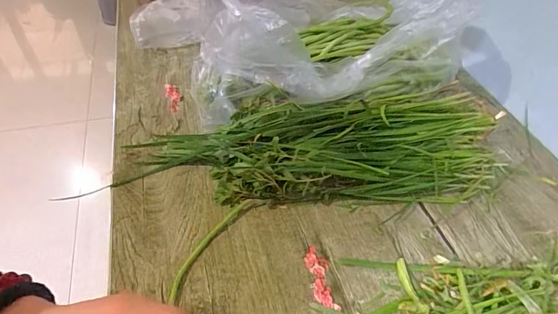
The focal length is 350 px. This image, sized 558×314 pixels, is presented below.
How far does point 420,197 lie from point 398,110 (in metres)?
0.12

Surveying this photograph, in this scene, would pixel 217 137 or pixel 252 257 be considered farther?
pixel 217 137

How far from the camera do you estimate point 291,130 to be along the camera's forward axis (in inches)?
17.44

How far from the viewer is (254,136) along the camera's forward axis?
1.454ft

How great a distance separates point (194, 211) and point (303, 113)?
18.3 centimetres

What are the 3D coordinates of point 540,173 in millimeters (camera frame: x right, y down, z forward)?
(353, 22, 477)

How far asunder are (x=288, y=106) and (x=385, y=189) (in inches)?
6.43

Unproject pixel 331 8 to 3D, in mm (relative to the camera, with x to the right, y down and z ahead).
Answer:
(92, -257, 614)

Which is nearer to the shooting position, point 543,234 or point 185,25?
point 543,234

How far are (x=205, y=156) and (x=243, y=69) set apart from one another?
122mm

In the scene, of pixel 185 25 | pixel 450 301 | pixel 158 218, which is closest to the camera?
pixel 450 301

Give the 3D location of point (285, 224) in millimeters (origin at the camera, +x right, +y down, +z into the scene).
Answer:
(8, 76, 397)

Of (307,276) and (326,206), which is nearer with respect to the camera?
(307,276)

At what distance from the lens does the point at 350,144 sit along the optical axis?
1.437ft

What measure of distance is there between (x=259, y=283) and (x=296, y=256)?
49 mm

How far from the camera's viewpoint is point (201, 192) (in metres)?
0.41

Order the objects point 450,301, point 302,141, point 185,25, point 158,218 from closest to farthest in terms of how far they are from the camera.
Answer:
point 450,301 < point 158,218 < point 302,141 < point 185,25

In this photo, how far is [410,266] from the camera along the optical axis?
372 mm

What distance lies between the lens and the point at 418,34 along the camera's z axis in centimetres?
46.2

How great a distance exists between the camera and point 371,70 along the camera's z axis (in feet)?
1.65

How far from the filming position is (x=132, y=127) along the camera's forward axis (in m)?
0.48

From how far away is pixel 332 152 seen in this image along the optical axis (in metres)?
0.43

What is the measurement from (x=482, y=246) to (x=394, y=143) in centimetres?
15.0
